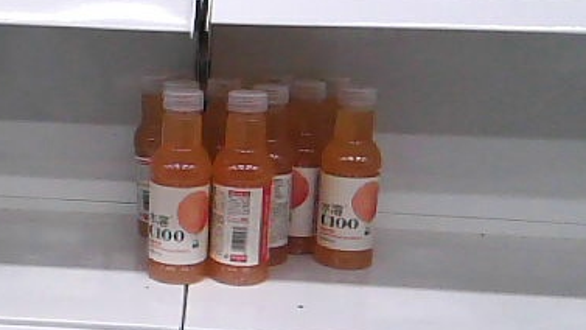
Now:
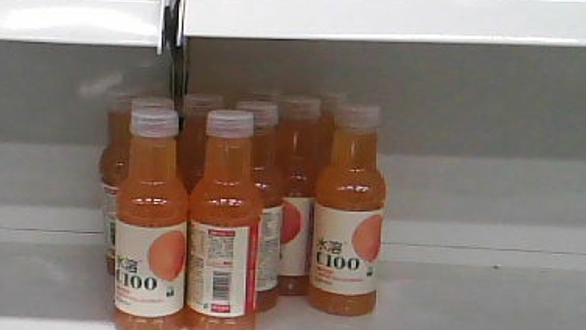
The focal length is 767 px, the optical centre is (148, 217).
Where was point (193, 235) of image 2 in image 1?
[215, 196]
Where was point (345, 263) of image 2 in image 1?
[346, 223]
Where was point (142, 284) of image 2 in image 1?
[172, 236]
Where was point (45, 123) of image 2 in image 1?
[85, 106]
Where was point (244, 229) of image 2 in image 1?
[259, 190]
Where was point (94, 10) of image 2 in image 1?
[139, 2]
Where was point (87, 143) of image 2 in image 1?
[124, 123]
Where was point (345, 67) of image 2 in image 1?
[349, 57]
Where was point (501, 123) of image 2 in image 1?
[486, 106]
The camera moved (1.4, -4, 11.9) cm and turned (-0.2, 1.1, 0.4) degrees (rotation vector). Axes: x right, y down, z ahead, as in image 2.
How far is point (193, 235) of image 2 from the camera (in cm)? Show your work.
Match in image 1: (215, 196)
Lens distortion: small
Corrected for the turn = (215, 196) rotated by (0.2, -1.1, -0.4) degrees = (200, 193)
Shift in y = 193 - 235 = -42 px
Pixels from centre = 193 - 217 = -24 px
Depth = (focal length * move down - pixels from centre * move ahead) / shift = (767 * (-4) - (-24) * 11.9) / (-42) = (-3068 - (-285.6)) / (-42) = -2782.4 / (-42) = 66.2 cm
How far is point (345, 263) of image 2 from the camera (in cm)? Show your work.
Match in image 1: (346, 223)
Lens distortion: small
Corrected for the turn = (346, 223) rotated by (0.2, -1.1, -0.4) degrees = (330, 219)
Shift in y = 219 - 263 = -44 px
Pixels from centre = 219 - 217 = 2 px
Depth = (focal length * move down - pixels from centre * move ahead) / shift = (767 * (-4) - 2 * 11.9) / (-44) = (-3068 - 23.8) / (-44) = -3091.8 / (-44) = 70.3 cm
